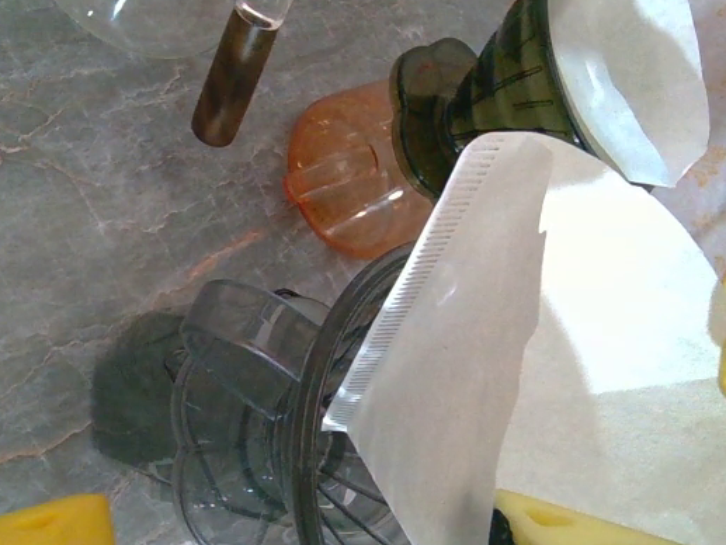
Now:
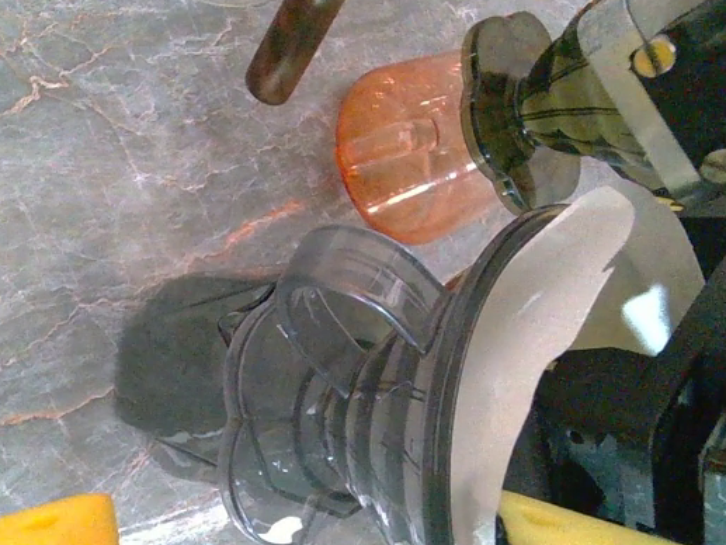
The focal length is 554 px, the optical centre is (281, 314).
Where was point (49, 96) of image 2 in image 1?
[10, 160]
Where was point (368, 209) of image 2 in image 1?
[326, 231]
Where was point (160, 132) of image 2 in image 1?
[118, 181]
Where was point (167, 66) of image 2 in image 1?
[121, 119]
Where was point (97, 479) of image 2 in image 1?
hidden
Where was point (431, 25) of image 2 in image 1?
[378, 48]
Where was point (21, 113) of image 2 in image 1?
out of view
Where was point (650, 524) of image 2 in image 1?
moved
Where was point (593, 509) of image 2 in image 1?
moved
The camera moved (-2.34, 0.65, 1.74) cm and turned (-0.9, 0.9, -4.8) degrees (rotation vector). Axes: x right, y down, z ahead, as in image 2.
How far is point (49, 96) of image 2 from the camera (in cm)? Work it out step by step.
Same point in image 1: (10, 160)
Lens distortion: small
Corrected for the turn = (10, 160) rotated by (0.9, -0.9, 4.8) degrees = (12, 127)
Shift in x = 12 − 49 = -37 px
Pixels from centre = 12 − 281 = -269 px
Depth = (focal length × move right − pixels from centre × move ahead) / shift = (554 × (-2.34) − (-269) × 1.74) / (-37) = (-1296.36 − (-468.06)) / (-37) = -828.3 / (-37) = 22.4 cm
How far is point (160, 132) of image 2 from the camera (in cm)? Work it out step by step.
Same point in image 1: (118, 181)
Lens distortion: small
Corrected for the turn = (118, 181) rotated by (0.9, -0.9, 4.8) degrees = (120, 157)
Shift in x = 120 − 160 = -40 px
Pixels from centre = 120 − 281 = -161 px
Depth = (focal length × move right − pixels from centre × move ahead) / shift = (554 × (-2.34) − (-161) × 1.74) / (-40) = (-1296.36 − (-280.14)) / (-40) = -1016.22 / (-40) = 25.4 cm
